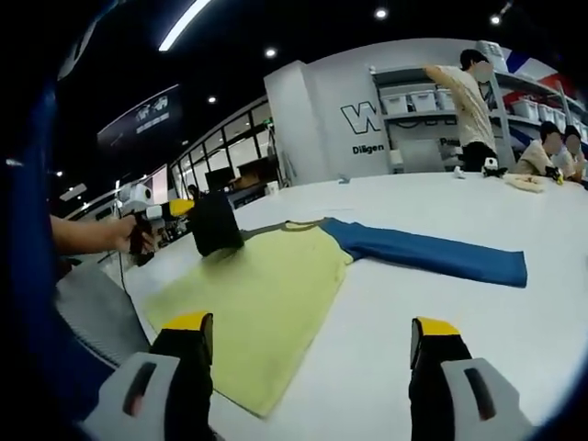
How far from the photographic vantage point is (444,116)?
1.600m

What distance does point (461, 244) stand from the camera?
24.9 centimetres

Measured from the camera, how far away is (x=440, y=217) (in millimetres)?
370

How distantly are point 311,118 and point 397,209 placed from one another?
2.522m

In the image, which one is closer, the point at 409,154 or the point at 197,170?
the point at 409,154

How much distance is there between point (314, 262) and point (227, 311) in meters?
0.165

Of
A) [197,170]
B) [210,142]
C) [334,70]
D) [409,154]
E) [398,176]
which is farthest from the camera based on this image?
[197,170]

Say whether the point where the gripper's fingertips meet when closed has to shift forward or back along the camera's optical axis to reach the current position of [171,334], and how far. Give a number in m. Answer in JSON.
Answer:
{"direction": "back", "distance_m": 0.059}

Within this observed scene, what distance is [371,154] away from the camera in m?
2.537

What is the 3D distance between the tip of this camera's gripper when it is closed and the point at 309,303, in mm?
114

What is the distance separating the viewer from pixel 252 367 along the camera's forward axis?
0.154 meters

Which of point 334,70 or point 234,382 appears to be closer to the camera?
point 234,382

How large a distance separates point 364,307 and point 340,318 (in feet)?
0.103

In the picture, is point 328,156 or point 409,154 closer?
point 409,154

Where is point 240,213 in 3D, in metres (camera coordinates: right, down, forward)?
(-0.327, -0.085, 0.929)

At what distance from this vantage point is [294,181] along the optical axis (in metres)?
3.015

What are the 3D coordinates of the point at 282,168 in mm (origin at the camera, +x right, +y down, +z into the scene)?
(-347, -925, 2784)

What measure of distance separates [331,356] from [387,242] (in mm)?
222

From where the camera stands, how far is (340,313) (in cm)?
20.8

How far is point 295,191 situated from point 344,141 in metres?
1.963

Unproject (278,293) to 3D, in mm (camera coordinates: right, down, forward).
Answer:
(-39, 91, 268)

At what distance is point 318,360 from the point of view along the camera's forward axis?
15.4 cm

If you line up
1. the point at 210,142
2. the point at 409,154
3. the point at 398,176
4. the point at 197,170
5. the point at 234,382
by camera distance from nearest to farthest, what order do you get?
the point at 234,382, the point at 398,176, the point at 409,154, the point at 210,142, the point at 197,170

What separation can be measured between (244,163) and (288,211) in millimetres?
4128

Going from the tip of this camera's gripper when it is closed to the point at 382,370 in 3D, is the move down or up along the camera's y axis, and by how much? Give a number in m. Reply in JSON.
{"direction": "down", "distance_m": 0.065}

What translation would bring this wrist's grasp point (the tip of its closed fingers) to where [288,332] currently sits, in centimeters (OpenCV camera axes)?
(-3.0, 5.8, 6.7)

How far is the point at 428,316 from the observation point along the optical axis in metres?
0.162
